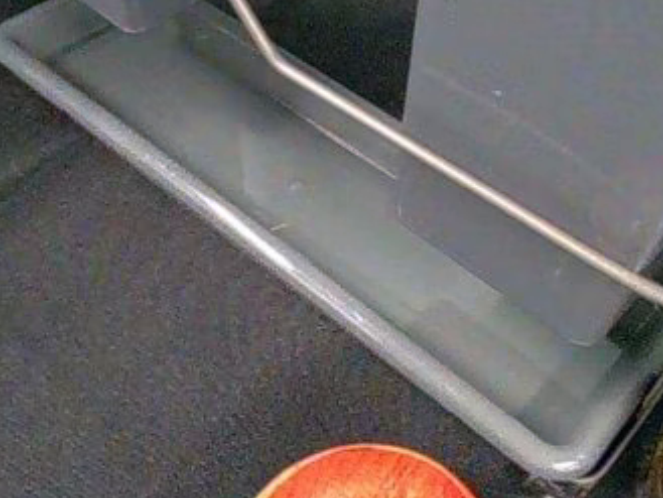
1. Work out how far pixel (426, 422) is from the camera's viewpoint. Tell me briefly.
209 mm or so.
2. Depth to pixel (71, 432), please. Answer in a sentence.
Pixel (71, 432) sits about 206 mm away.
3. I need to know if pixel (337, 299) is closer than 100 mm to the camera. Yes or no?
No.
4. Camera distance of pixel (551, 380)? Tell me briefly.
204 mm, roughly.
